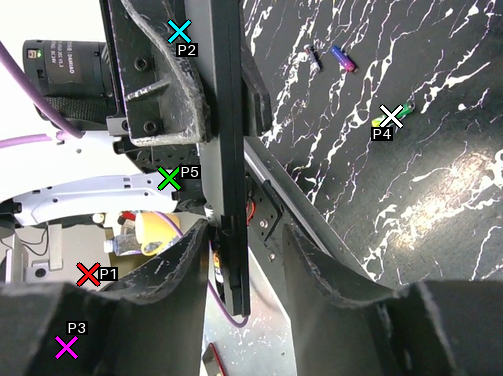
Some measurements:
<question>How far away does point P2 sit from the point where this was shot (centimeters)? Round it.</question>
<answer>Approx. 11 centimeters</answer>
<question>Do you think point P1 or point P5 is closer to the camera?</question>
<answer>Point P5</answer>
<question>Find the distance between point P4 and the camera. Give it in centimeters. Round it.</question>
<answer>Approx. 32 centimeters</answer>
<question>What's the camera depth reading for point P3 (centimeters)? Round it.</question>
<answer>Approx. 3 centimeters</answer>
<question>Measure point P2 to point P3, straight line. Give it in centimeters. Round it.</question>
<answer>Approx. 11 centimeters</answer>
